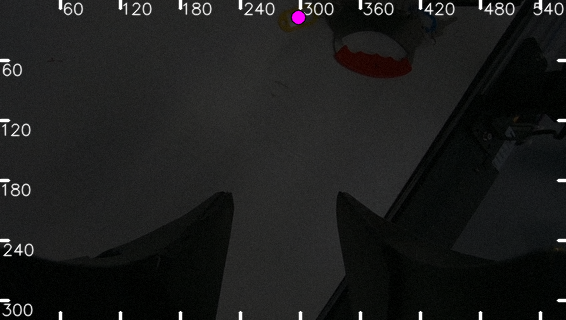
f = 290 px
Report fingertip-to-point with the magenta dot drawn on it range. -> 26.2 cm
